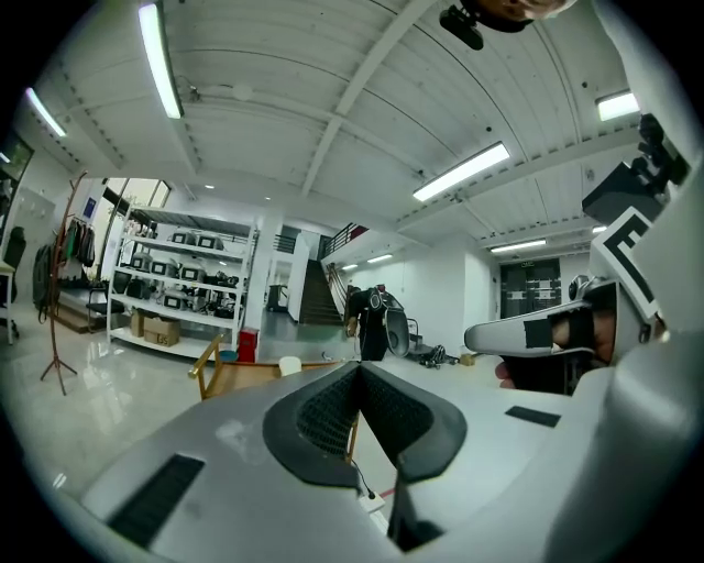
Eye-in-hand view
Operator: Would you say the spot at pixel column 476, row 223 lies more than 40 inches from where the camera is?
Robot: Yes.
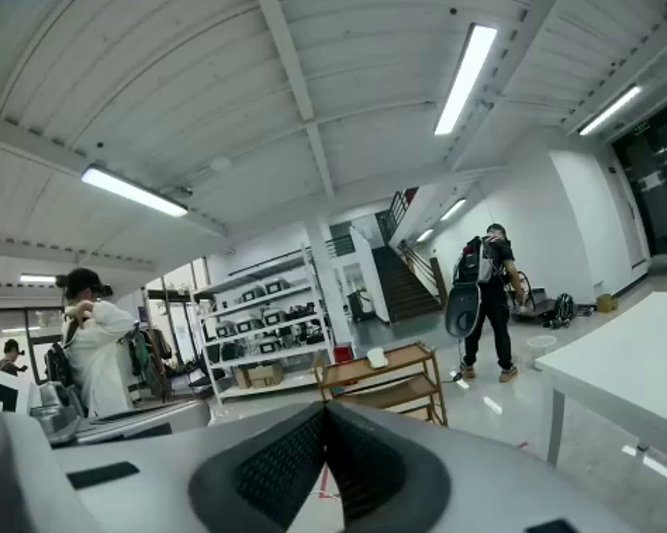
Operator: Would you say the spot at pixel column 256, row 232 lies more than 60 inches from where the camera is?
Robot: Yes.
